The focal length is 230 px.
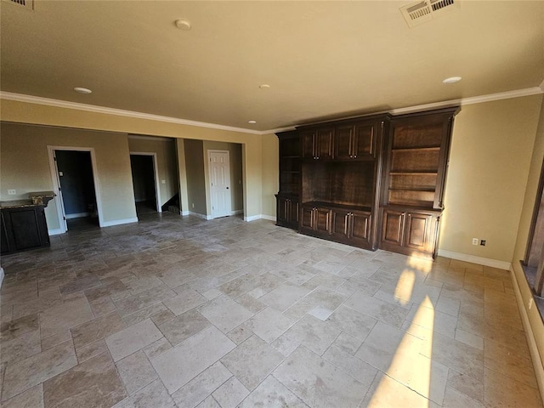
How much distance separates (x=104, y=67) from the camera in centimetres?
243

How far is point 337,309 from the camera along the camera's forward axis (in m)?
2.56

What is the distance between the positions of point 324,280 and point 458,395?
174 cm

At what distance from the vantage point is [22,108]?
3.29 metres

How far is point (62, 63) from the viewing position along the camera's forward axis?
234cm

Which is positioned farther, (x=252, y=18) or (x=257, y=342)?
(x=257, y=342)

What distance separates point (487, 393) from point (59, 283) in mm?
4681

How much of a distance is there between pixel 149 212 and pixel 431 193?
7.94 meters

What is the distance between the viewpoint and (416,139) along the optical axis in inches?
159

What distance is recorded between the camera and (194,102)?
3660 mm

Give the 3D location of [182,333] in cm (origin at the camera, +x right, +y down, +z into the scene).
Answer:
(-86, 125, 219)

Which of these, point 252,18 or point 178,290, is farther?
point 178,290

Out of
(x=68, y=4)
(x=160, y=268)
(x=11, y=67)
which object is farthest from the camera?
(x=160, y=268)

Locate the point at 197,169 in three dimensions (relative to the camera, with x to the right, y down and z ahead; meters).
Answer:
(-2.25, -1.04, 6.86)

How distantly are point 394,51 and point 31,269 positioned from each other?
5605mm

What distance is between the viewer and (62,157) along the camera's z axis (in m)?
7.25

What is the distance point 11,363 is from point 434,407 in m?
3.22

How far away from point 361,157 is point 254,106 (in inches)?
85.6

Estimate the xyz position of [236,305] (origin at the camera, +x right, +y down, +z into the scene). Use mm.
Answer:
(-407, 1173, 2623)

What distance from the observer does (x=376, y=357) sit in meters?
1.92

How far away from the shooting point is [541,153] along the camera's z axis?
9.23ft

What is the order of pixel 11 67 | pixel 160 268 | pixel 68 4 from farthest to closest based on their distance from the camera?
pixel 160 268 → pixel 11 67 → pixel 68 4

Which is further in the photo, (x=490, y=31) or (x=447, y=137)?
(x=447, y=137)
